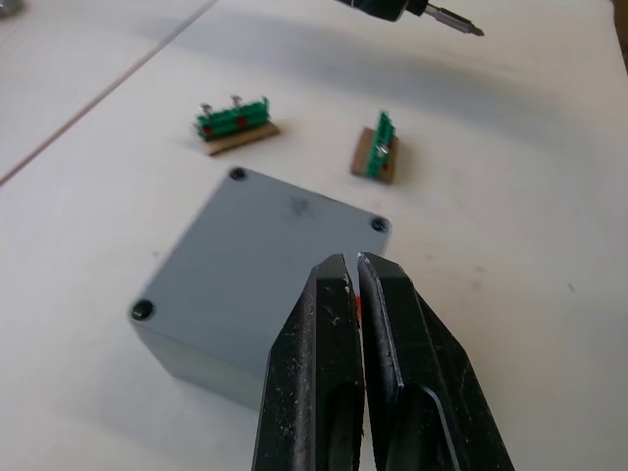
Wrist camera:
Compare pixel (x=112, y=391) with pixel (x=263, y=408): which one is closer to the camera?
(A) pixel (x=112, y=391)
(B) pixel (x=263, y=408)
B
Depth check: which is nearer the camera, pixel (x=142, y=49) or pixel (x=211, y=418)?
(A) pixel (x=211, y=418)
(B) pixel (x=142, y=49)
A
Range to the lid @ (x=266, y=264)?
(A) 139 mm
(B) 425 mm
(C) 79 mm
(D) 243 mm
A
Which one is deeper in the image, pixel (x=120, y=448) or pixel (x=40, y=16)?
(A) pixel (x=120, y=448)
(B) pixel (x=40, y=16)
B
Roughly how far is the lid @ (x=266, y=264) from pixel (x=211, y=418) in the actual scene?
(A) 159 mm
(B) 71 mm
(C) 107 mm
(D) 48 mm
B
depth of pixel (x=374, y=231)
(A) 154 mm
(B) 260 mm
A
